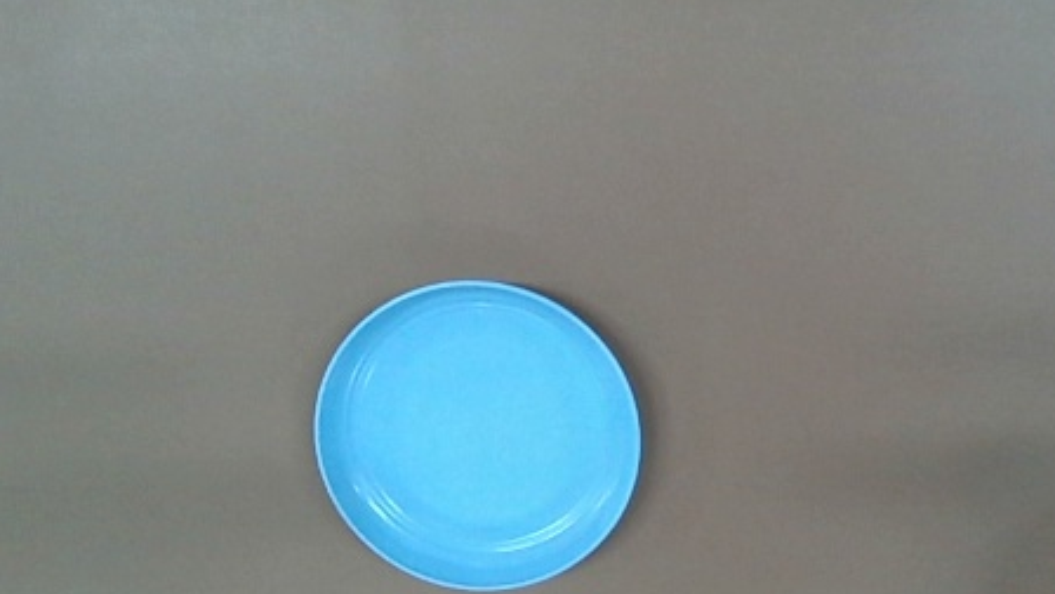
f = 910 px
Question: Edge to edge, how wide is the blue plate near x=479, y=411, in centimetres?
Answer: 20.1

Question: Distance of the blue plate near x=479, y=411 from the lens, in centimetres?
Answer: 56.9

